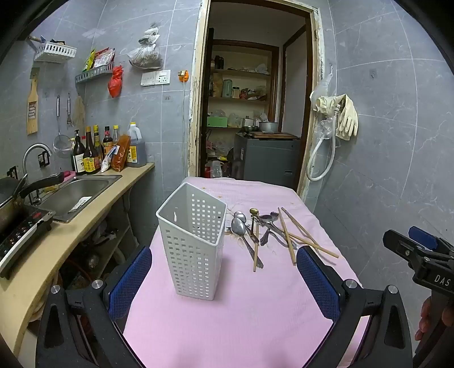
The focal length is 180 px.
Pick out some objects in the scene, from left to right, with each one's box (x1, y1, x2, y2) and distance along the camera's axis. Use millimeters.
red plastic bag: [108, 65, 123, 98]; 665 mm
large plastic jug: [126, 122, 146, 167]; 836 mm
white plastic basket: [156, 183, 227, 300]; 321 mm
metal spoon: [231, 217, 263, 268]; 444 mm
white rubber glove: [336, 95, 358, 140]; 637 mm

